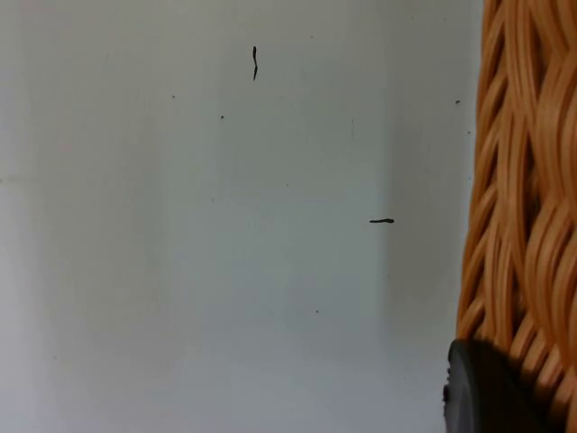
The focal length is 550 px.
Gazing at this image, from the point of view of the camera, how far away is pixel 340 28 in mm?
247

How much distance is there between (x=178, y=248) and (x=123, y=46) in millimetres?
85

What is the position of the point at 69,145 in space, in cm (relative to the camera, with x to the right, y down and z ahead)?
(-8.7, -3.2, 21.8)

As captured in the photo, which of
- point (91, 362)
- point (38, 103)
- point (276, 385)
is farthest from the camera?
point (276, 385)

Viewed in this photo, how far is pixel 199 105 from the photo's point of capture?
0.765 feet

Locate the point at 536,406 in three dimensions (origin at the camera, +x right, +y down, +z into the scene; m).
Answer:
(0.050, 0.036, 0.113)

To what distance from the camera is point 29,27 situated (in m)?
0.205

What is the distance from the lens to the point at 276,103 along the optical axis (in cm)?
24.4

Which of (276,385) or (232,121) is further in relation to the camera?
(276,385)

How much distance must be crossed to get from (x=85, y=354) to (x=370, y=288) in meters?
0.139

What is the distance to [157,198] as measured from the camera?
235mm

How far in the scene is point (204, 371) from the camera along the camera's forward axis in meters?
0.259

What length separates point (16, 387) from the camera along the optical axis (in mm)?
229

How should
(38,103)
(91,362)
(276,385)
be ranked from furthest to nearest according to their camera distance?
(276,385) > (91,362) > (38,103)

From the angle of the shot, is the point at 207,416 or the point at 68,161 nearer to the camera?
the point at 68,161

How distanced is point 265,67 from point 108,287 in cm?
11.5

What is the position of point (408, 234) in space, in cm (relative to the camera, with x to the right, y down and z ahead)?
(6.0, 0.4, 28.5)

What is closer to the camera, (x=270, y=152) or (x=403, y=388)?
(x=270, y=152)

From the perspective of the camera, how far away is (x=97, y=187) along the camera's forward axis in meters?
0.225

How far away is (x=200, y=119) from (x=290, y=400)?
0.480 ft

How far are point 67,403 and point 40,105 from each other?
12.5 cm

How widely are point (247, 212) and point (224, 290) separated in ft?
0.123

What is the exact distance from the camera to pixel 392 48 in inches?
10.25
